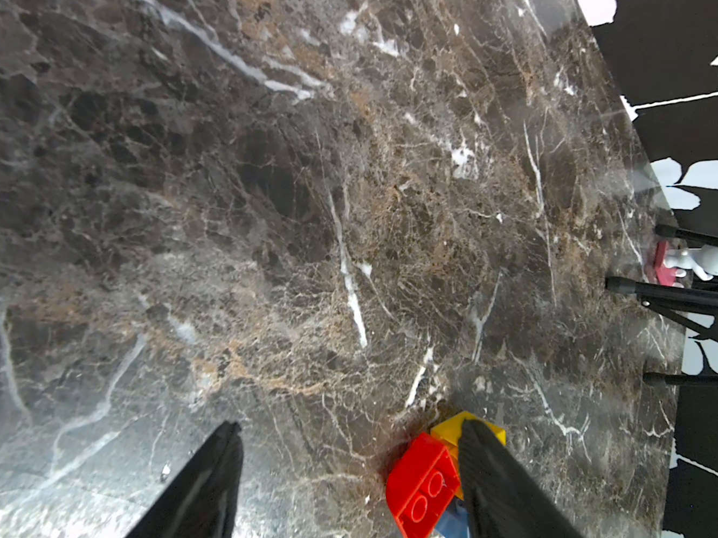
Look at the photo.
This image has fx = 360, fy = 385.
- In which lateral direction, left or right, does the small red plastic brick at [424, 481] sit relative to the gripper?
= right
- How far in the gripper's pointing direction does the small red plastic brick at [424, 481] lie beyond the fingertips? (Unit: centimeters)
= 6.4
